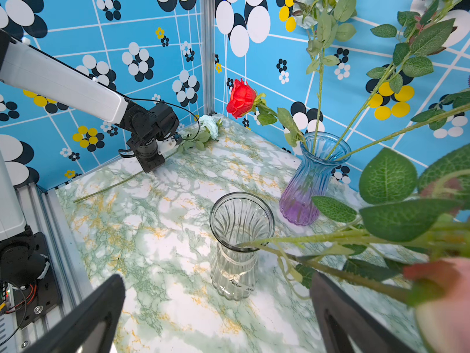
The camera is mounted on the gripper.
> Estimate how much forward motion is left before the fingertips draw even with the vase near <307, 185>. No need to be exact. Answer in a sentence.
The vase near <307, 185> is 333 millimetres ahead.
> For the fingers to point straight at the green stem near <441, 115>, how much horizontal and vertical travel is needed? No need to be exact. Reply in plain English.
303 millimetres to the right and 34 millimetres up to line up with the green stem near <441, 115>.
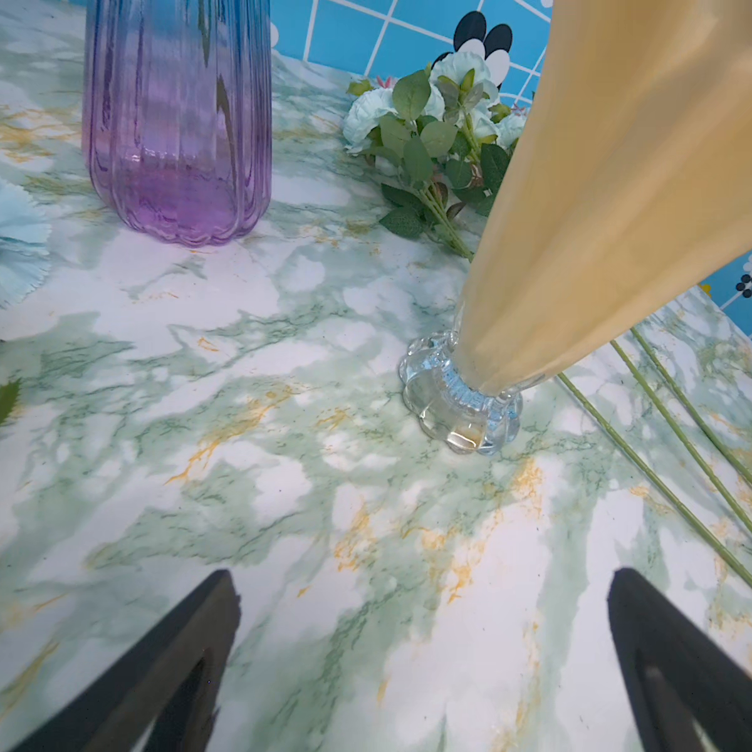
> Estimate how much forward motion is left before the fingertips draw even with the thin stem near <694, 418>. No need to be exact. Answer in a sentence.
The thin stem near <694, 418> is 276 millimetres ahead.
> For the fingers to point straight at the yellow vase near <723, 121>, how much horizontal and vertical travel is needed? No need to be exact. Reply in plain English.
89 millimetres to the right and 89 millimetres up to line up with the yellow vase.
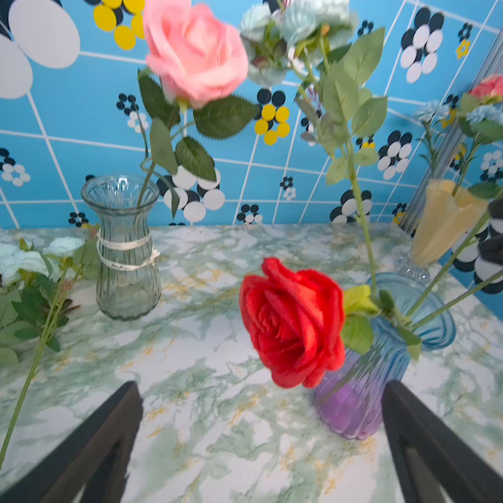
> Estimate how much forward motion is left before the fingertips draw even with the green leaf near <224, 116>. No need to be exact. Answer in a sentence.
The green leaf near <224, 116> is 197 millimetres ahead.
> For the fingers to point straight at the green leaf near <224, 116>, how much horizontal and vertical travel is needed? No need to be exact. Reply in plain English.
27 millimetres to the left and 65 millimetres up to line up with the green leaf near <224, 116>.
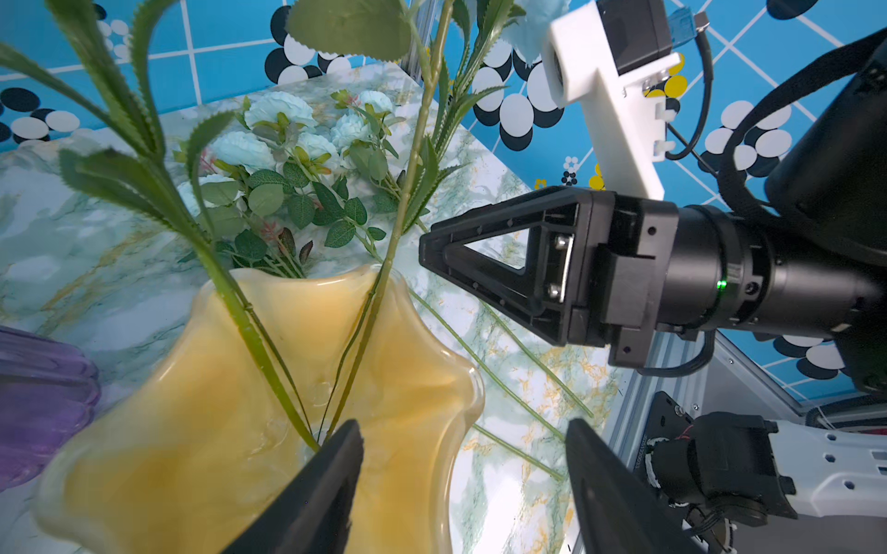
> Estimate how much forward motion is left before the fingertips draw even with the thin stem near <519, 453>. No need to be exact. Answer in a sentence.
The thin stem near <519, 453> is 167 millimetres ahead.
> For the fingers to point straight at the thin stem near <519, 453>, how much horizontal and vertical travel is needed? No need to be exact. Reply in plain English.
71 millimetres to the right and 267 millimetres down to line up with the thin stem near <519, 453>.
